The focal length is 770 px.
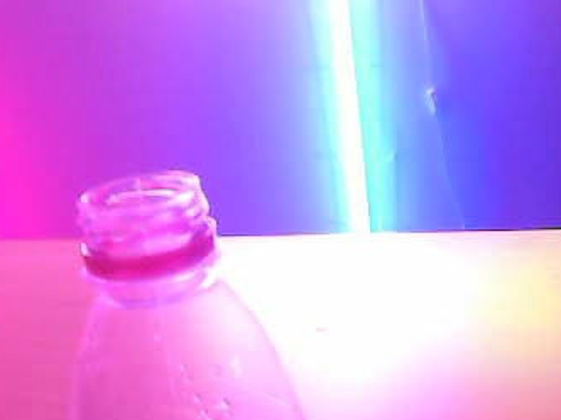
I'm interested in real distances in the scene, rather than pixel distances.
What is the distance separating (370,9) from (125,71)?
0.690 m

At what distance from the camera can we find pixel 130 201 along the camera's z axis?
0.171 m

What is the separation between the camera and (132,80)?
2.105 meters

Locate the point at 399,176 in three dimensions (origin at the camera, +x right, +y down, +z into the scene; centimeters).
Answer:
(30.5, -8.6, 198.5)

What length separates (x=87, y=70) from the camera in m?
2.140

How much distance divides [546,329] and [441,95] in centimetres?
137.3

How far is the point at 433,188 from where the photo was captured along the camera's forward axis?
1966mm

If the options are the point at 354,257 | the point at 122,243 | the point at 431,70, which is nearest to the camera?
the point at 122,243

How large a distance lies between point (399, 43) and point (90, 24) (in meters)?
0.828

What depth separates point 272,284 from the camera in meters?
0.718

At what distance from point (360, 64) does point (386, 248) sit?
1.201 metres

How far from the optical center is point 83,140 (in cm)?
224.6

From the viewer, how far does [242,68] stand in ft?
6.502

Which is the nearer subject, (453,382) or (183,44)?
(453,382)

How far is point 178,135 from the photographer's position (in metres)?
2.129

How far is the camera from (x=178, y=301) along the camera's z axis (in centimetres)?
17.1

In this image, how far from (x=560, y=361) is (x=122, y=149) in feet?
6.031

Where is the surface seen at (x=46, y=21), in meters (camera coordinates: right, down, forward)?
(-0.639, -0.515, 2.119)

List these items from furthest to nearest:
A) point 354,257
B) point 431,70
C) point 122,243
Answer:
1. point 431,70
2. point 354,257
3. point 122,243

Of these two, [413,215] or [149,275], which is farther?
[413,215]

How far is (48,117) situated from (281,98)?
28.80 inches

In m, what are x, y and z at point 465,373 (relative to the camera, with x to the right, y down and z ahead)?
(0.124, 0.110, 0.512)

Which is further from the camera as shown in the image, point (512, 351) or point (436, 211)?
point (436, 211)
